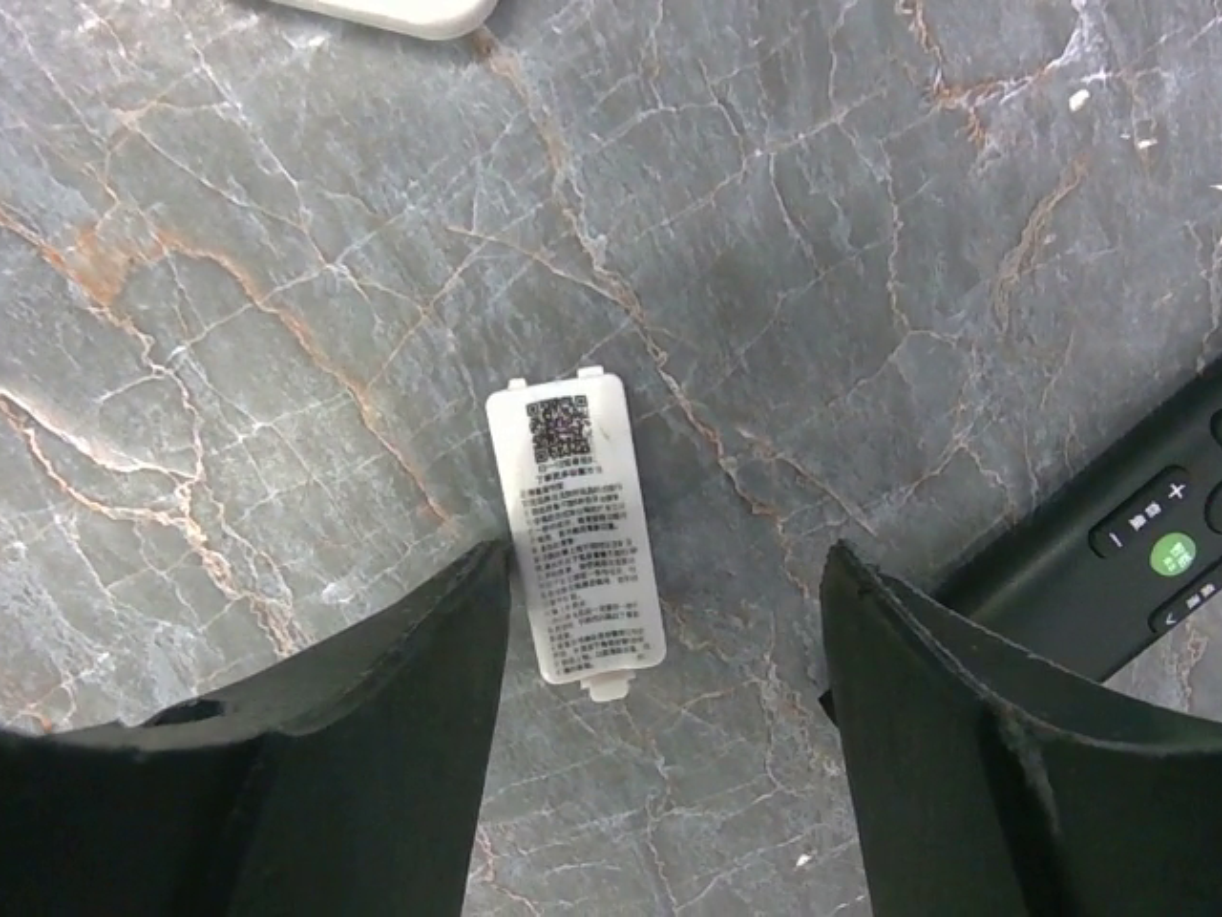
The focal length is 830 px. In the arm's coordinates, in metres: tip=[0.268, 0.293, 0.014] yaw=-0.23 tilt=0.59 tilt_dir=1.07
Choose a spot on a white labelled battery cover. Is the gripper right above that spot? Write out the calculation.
White labelled battery cover: pixel (562, 430)
Where the gripper would land: (658, 537)
Error right in the picture ≈ -0.017 m
Error up in the picture ≈ 0.023 m
Picture right, in the arm's axes = (cos(yaw), sin(yaw)) = (cos(-0.23), sin(-0.23)) = (0.974, -0.228)
Picture up, in the arm's axes = (-sin(yaw), cos(yaw)) = (0.228, 0.974)
Move = error right * picture right + error up * picture up = -0.017 * (0.974, -0.228) + 0.023 * (0.228, 0.974) = (-0.011, 0.026) m
New position = tip + move = (0.268, 0.293) + (-0.011, 0.026) = (0.257, 0.319) m
Length of the move = sqrt((-0.011)^2 + 0.026^2) = 0.028 m
Lined up (within 0.02 m)? 0.028 >= 0.02, so no
